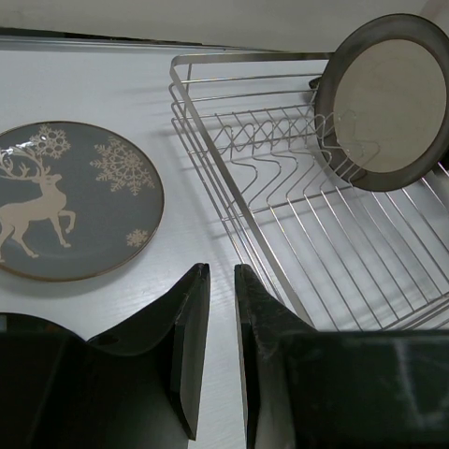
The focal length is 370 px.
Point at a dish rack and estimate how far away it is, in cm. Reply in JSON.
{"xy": [355, 259], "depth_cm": 50.0}
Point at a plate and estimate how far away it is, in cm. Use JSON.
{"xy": [58, 201], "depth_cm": 40.6}
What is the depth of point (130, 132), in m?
0.495
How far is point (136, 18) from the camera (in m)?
0.583
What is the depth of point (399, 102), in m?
0.462
